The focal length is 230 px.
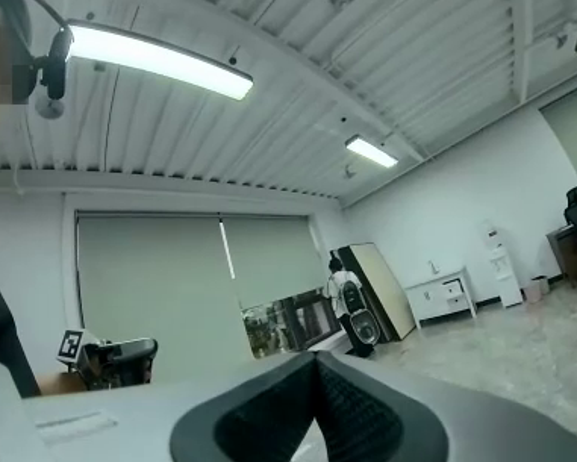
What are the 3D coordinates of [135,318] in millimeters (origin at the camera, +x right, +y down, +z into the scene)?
(-1656, 915, 2172)

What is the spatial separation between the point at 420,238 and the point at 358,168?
1745 millimetres

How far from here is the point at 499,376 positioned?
45.86 inches

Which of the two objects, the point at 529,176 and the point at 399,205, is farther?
the point at 399,205

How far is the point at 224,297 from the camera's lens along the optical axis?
9.453 feet

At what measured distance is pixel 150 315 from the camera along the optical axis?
7.490ft

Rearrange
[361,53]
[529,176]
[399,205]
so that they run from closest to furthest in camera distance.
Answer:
[361,53] → [529,176] → [399,205]

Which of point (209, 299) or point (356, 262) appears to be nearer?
point (209, 299)

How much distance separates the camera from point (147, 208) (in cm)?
259.1

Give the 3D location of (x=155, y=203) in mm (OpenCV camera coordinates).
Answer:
(-1638, -337, 2663)

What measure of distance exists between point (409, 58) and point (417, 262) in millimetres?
3378

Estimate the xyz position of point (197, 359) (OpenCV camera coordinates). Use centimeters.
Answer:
(-107.2, 145.6, 236.9)

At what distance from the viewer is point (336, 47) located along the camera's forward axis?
160.7cm

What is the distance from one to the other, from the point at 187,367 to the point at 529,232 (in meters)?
5.075

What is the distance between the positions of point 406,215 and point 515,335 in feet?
9.308

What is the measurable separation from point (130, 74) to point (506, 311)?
4.900 m

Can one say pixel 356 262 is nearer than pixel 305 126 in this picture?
No

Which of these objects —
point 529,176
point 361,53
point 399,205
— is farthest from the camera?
point 399,205

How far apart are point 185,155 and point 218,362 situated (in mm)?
2416

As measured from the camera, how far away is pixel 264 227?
3742 millimetres

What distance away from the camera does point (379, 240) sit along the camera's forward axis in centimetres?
447.1

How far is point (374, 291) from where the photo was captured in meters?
3.561

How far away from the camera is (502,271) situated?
2.448 m
